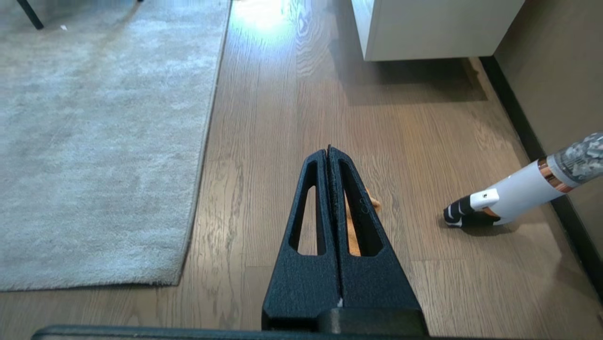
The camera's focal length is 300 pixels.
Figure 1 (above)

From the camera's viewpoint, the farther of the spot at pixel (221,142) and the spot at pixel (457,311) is the spot at pixel (221,142).
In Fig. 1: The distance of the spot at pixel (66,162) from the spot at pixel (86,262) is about 328 mm.
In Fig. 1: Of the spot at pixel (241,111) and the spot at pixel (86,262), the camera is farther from the spot at pixel (241,111).
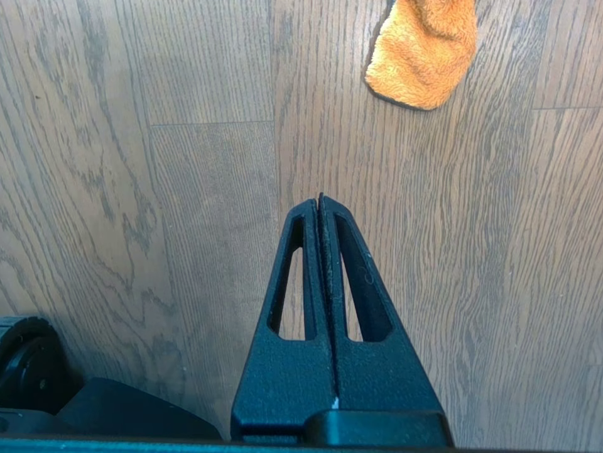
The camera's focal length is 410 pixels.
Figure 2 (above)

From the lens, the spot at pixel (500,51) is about 386 mm away.
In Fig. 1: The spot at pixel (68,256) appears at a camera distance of 707 mm.
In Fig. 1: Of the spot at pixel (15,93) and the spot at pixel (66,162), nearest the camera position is the spot at pixel (66,162).
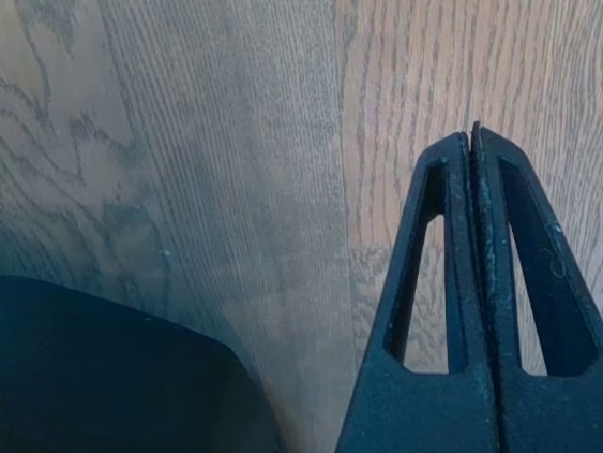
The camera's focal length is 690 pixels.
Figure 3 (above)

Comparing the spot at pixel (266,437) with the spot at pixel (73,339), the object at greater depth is the spot at pixel (266,437).
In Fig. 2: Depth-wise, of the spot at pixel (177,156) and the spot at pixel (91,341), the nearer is the spot at pixel (177,156).
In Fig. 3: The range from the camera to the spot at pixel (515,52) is 387 mm.
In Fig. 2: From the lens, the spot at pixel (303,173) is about 419 mm away.
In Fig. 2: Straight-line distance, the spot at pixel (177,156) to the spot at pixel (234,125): 68 mm.
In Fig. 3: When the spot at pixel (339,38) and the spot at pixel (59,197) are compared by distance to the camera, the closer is the spot at pixel (339,38).
